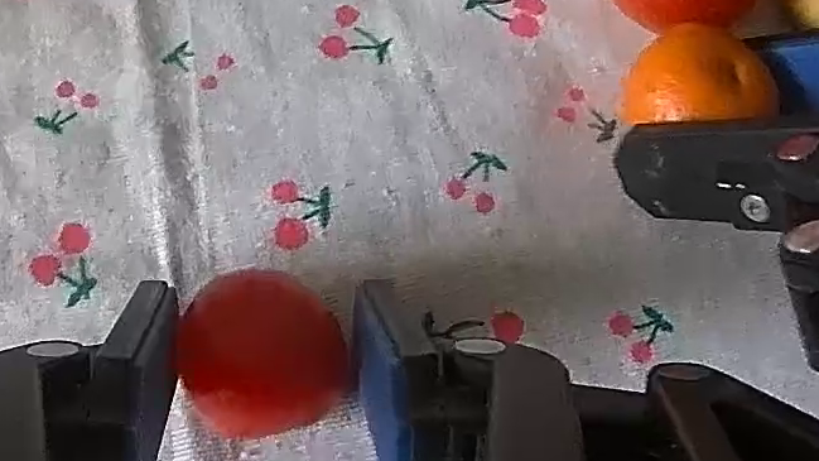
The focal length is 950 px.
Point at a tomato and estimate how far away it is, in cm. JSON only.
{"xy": [261, 354], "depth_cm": 14.0}
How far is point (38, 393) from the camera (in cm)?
9.3
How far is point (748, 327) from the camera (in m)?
0.165
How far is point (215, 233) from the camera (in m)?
0.181
